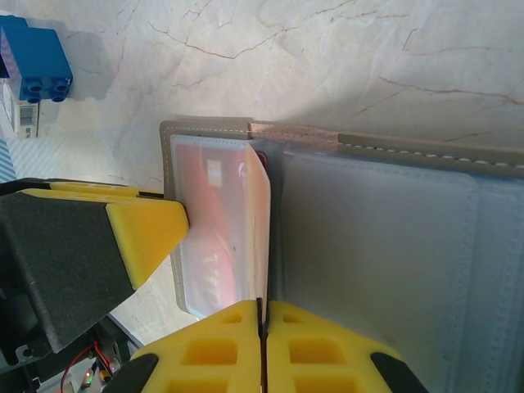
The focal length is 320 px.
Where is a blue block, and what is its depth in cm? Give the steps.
Location: (41, 75)
Edge pixels: (36, 28), (36, 101)
Apparent size = 101 - 28 = 73 px
Real size: about 5.1 cm
Depth = focal length * real size / apparent size = 320 * 5.1 / 73 = 22.4 cm
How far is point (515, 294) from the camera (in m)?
0.069
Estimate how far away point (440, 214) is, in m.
0.076
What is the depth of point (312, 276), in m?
0.111
